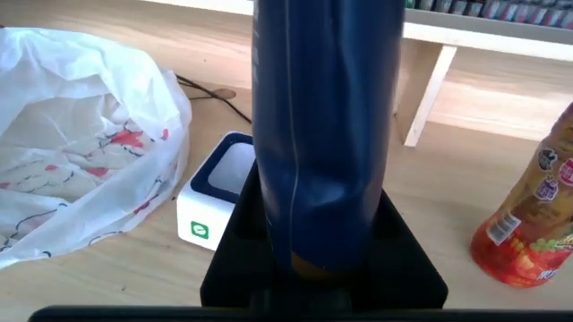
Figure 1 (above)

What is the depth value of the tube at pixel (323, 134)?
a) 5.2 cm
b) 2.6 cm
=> a)
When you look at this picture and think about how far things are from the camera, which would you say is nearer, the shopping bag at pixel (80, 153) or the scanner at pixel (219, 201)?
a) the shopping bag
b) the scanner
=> b)
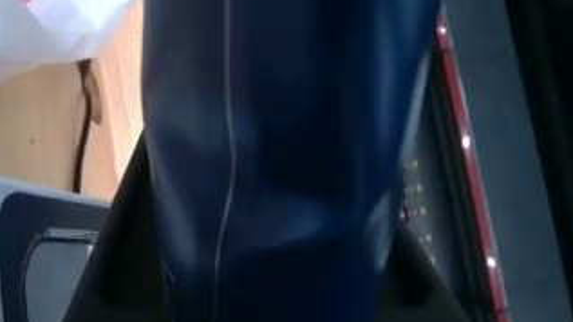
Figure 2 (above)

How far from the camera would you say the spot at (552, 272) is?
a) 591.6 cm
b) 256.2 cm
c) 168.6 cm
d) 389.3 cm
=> b)
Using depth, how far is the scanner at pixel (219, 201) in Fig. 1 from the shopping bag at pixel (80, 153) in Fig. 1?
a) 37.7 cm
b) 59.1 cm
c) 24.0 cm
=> c)
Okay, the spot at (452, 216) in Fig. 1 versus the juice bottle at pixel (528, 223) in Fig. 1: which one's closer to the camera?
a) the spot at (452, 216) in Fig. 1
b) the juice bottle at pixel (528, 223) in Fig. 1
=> b)
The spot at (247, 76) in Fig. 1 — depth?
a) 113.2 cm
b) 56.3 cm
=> b)
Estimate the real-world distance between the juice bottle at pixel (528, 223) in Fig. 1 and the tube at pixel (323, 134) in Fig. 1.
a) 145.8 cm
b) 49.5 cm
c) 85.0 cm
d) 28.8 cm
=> d)
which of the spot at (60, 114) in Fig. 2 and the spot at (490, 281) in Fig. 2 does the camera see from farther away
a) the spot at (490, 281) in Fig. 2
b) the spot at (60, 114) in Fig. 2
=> a)
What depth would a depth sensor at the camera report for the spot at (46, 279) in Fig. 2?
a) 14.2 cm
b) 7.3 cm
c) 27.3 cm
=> a)
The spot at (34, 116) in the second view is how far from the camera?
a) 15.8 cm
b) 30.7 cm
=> b)
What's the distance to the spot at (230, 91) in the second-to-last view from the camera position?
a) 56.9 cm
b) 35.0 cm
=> a)
